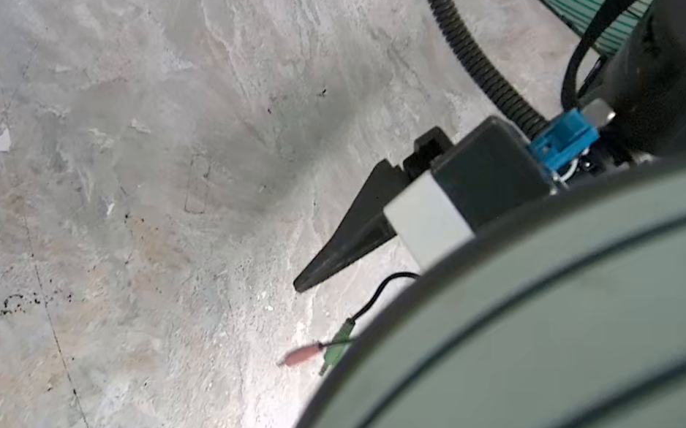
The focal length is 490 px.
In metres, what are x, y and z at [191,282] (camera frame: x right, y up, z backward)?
(-0.139, -0.058, -0.436)

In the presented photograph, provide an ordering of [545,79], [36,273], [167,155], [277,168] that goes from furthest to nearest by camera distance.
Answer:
[545,79]
[277,168]
[167,155]
[36,273]

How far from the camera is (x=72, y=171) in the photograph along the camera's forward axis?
42.1 centimetres

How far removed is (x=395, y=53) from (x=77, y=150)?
35.3 centimetres

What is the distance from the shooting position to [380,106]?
1.778 feet

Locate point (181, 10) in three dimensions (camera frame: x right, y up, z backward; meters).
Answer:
(-0.172, 0.201, -0.492)

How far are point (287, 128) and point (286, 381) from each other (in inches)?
9.00

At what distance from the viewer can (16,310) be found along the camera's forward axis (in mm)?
383

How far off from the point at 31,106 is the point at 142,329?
0.222 meters

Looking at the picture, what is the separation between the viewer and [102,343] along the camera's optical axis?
400mm

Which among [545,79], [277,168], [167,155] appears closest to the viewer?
[167,155]

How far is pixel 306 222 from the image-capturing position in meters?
0.485

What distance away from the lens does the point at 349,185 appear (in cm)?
50.9

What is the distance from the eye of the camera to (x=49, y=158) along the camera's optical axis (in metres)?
0.417

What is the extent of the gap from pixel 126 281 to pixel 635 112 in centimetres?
38.1

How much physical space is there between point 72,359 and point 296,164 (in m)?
0.263

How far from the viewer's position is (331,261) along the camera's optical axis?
0.256 metres

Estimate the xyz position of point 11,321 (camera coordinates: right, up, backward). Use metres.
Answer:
(-0.278, -0.085, -0.380)

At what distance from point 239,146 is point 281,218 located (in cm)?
7.9

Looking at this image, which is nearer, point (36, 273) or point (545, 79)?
point (36, 273)

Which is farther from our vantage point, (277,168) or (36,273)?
(277,168)

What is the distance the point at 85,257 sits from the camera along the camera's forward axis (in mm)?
410

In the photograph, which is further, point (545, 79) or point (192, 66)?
point (545, 79)
